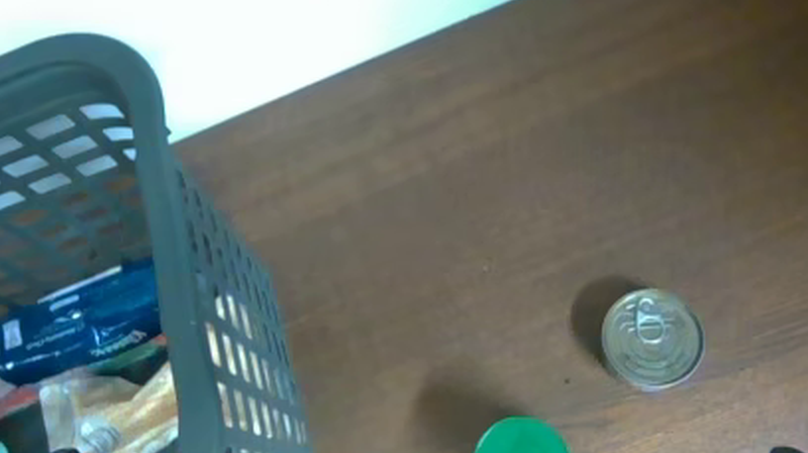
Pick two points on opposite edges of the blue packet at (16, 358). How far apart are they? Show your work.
Actual span ≈ 5.5 cm
Endpoints: (2, 321), (26, 384)
Span in pixels = sqrt((26 - 2)^2 + (384 - 321)^2) = 67 px
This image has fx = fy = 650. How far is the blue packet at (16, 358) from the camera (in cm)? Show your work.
Depth = focal length * actual span / span in pixels = 650 * 5.5 / 67 = 53.4 cm
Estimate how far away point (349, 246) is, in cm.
59.8
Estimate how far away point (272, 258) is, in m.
0.607
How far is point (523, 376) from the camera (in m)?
0.529
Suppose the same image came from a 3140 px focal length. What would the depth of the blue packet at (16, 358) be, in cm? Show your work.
Depth = focal length * actual span / span in pixels = 3140 * 5.5 / 67 = 257.8 cm
